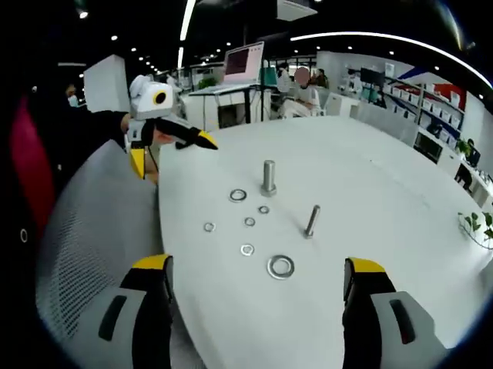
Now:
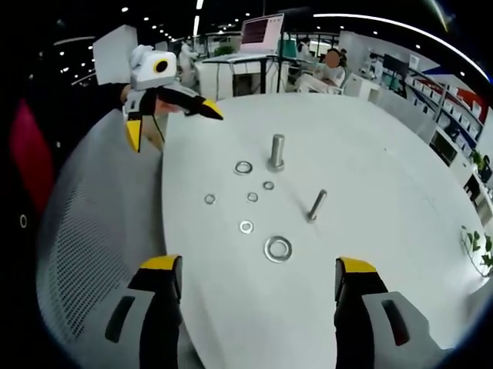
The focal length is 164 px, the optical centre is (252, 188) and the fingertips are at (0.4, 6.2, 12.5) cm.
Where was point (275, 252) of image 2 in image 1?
[278, 270]
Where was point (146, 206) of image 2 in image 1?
[145, 237]
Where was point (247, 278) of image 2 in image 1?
[252, 297]
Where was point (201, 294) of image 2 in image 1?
[203, 314]
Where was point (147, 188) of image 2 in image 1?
[144, 220]
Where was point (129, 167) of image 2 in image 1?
[127, 198]
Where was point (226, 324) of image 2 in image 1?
[229, 342]
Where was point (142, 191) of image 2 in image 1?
[140, 221]
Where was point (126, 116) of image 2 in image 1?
[129, 144]
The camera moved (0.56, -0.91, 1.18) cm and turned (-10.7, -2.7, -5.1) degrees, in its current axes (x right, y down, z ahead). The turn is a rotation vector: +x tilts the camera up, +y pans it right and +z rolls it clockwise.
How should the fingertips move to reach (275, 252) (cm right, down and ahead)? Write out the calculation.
Same point in image 1: (278, 270)
Lens distortion: too large to triangulate
Depth by eye ≈ 19.7 cm
Right of the camera ≈ 3.0 cm
Down from the camera ≈ 8.3 cm
From the fingertips = (right, down, depth) − fingertips = (3.0, 8.3, 19.7) − (0.4, 6.2, 12.5) = (2.6, 2.1, 7.2) cm
Between the fingers? no
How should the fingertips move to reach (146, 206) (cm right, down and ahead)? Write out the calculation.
Same point in image 1: (145, 237)
Lens distortion: too large to triangulate
Depth by eye ≈ 23.1 cm
Right of the camera ≈ -17.6 cm
Down from the camera ≈ 3.1 cm
From the fingertips = (right, down, depth) − fingertips = (-17.6, 3.1, 23.1) − (0.4, 6.2, 12.5) = (-18.0, -3.1, 10.6) cm
Between the fingers? no
